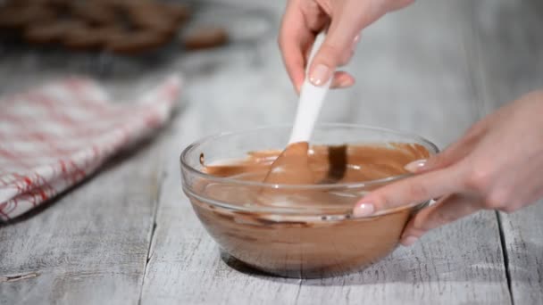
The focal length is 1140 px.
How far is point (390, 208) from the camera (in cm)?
68.7
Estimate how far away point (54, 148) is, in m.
0.98
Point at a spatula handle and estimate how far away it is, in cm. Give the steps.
Pixel: (309, 101)
Edge pixels: (301, 141), (322, 33)
Apparent size = √((322 - 301)² + (141 - 33)²) = 110 px
Physical size ≈ 7.5 cm
Distance = focal length · physical size / apparent size = 1140 · 7.5 / 110 = 77.7 cm
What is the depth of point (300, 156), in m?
0.76
